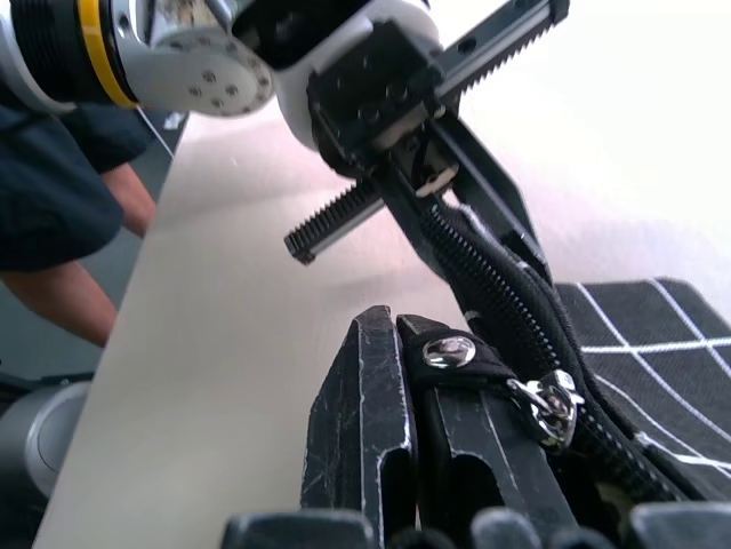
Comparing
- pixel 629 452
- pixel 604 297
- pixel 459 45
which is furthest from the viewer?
pixel 604 297

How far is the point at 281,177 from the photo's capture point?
25.6 centimetres

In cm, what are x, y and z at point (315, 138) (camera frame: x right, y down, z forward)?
(-1.4, -4.2, 14.2)

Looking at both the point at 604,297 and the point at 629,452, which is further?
the point at 604,297

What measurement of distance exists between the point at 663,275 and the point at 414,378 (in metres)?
0.14

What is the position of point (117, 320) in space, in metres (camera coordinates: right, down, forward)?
(-0.116, 0.022, 0.213)

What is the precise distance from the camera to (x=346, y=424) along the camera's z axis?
0.204 ft

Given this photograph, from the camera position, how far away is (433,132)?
0.12 m

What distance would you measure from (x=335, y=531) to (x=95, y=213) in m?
0.76

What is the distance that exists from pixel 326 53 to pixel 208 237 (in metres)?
0.14

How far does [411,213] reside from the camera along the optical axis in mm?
120

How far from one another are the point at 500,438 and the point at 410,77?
0.306 feet

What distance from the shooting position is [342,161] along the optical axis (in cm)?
13.7

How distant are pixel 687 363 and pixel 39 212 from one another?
748mm

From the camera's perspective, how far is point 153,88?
8.01 inches

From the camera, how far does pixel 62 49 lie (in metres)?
0.19

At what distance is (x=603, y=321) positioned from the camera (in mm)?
150

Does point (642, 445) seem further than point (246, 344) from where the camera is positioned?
No

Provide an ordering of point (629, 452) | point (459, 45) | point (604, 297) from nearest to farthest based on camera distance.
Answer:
1. point (629, 452)
2. point (459, 45)
3. point (604, 297)

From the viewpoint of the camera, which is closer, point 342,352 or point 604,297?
point 342,352

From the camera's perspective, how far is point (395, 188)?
0.13 meters

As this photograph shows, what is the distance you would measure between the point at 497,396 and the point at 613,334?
0.334ft

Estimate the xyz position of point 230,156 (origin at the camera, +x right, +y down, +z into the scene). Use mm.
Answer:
(-80, -73, 277)
